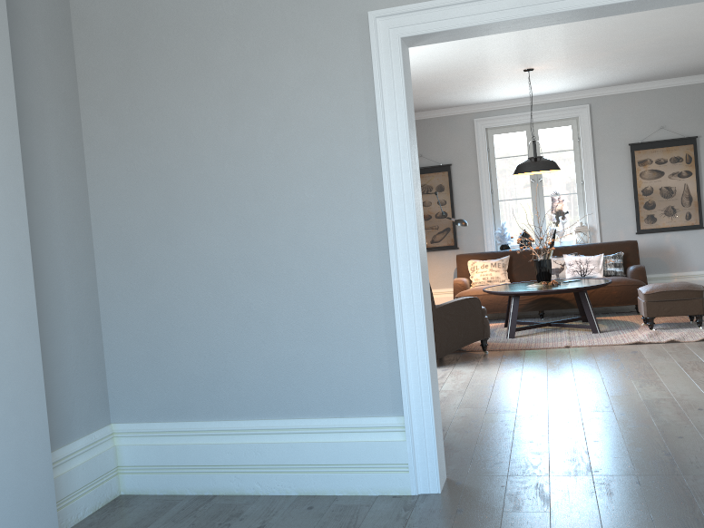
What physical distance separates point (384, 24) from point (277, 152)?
764 mm

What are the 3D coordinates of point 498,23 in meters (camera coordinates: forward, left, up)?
(3.53, -0.64, 1.05)

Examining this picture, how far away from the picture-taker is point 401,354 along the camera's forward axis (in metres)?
3.67

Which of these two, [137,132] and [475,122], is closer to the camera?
[137,132]

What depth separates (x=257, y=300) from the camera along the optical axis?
3858 millimetres

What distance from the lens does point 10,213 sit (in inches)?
117

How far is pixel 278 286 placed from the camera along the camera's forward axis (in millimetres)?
3830

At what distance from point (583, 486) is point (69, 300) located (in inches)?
99.3

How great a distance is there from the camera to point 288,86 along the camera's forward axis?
3760 mm

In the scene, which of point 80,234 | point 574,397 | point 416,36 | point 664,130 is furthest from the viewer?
point 664,130

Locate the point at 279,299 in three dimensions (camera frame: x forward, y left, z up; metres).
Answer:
(3.83, 0.35, -0.17)

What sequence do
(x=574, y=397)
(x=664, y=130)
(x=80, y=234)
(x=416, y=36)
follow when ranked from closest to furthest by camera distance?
(x=416, y=36) < (x=80, y=234) < (x=574, y=397) < (x=664, y=130)

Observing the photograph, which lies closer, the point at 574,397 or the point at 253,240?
the point at 253,240

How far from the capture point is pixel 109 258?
13.2ft

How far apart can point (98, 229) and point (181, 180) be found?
1.72 ft

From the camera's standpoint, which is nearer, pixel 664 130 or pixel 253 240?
pixel 253 240

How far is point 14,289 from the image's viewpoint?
2.97 meters

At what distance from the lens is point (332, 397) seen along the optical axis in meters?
3.80

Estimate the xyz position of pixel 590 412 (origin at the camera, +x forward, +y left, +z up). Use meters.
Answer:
(4.97, -1.44, -0.90)

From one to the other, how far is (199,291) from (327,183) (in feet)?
2.74

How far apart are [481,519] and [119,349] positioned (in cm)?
195

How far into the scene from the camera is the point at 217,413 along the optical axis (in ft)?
12.9

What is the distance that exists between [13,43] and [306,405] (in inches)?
84.0
